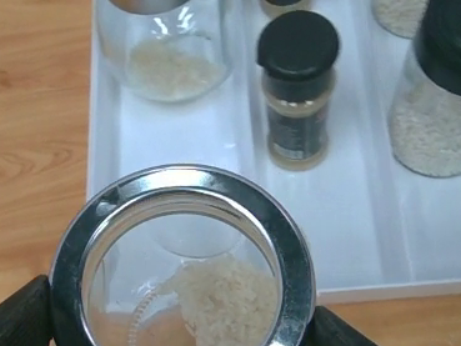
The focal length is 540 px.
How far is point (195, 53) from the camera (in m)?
0.339
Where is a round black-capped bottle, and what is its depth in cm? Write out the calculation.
Pixel: (297, 49)
Opposite edges: (262, 89), (332, 89)
Span in the image = 332 - 262 = 70 px
Physical span ≈ 3.6 cm
Distance = focal length · physical span / span in the image = 540 · 3.6 / 70 = 27.8 cm
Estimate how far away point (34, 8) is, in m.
0.446
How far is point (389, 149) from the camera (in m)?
0.347
